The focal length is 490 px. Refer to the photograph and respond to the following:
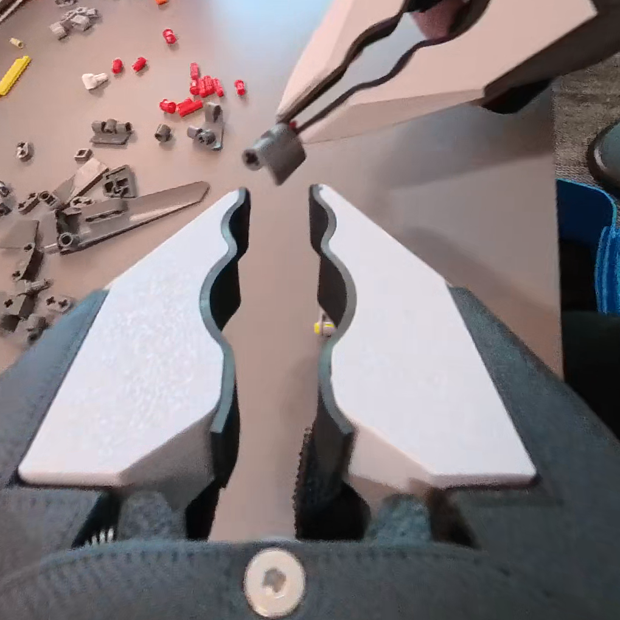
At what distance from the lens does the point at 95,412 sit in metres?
0.07

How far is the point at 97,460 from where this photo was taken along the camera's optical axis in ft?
0.22

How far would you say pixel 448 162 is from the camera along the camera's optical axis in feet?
0.79

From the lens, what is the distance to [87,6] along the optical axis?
1.167 feet

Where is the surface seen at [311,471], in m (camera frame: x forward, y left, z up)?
(0.187, 0.001, -0.056)

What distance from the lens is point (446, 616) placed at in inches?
2.06

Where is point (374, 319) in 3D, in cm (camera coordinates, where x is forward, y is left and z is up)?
(8.9, -1.1, -0.1)

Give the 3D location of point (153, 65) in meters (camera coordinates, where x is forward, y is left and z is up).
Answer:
(0.309, 0.109, 0.169)

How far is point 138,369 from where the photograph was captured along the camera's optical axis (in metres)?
0.08

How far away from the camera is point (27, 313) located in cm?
23.4

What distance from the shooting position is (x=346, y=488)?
184 millimetres

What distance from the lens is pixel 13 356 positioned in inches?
8.93

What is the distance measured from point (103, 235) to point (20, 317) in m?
0.06
